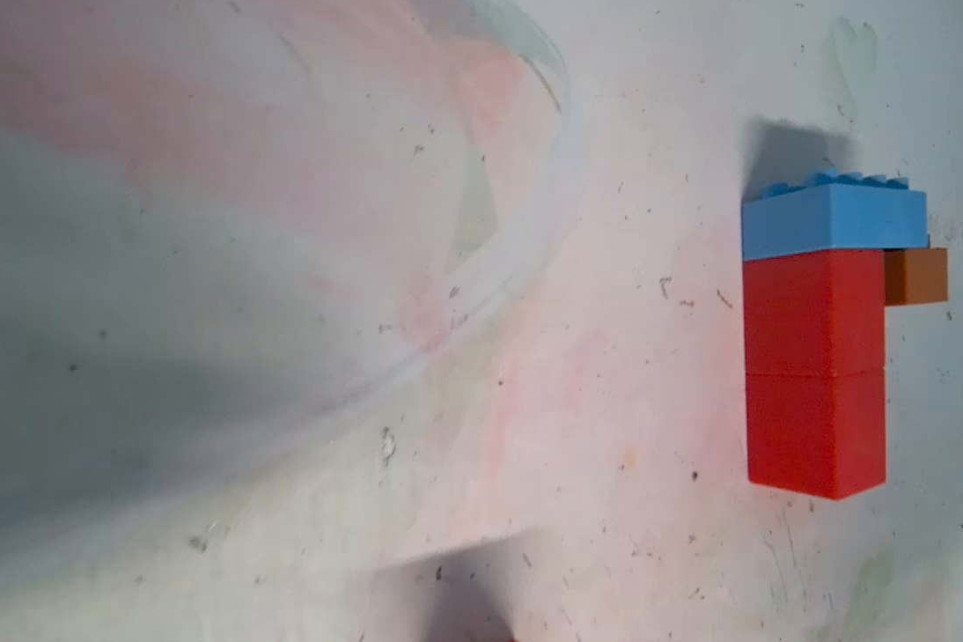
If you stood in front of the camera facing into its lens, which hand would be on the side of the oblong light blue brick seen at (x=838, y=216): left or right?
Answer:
left
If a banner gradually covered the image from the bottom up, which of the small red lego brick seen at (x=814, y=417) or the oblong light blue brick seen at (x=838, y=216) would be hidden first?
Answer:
the small red lego brick
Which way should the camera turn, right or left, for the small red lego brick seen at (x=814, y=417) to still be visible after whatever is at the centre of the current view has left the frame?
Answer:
right
